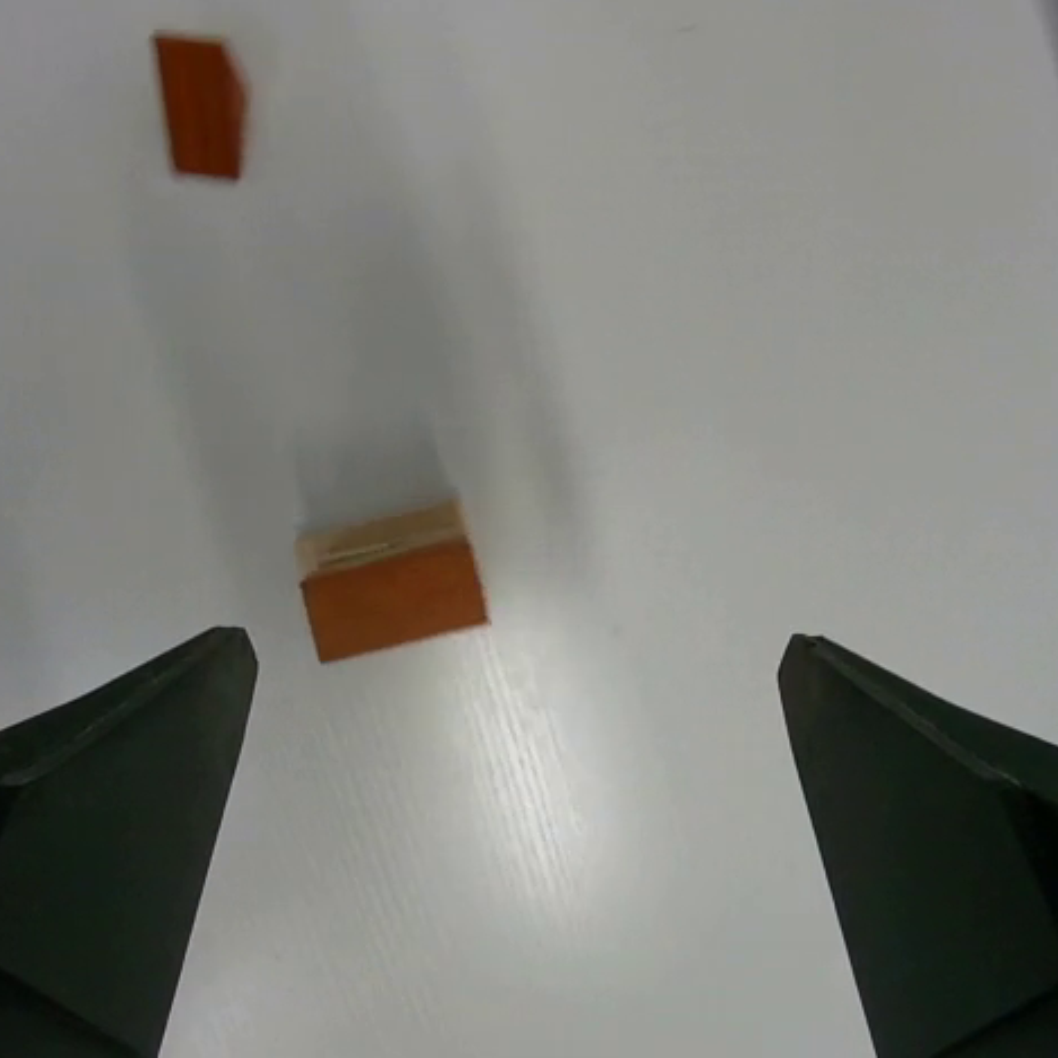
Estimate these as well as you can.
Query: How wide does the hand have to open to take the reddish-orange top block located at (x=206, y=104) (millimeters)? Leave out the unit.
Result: 32
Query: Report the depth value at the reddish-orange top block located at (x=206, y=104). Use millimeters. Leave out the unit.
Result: 361
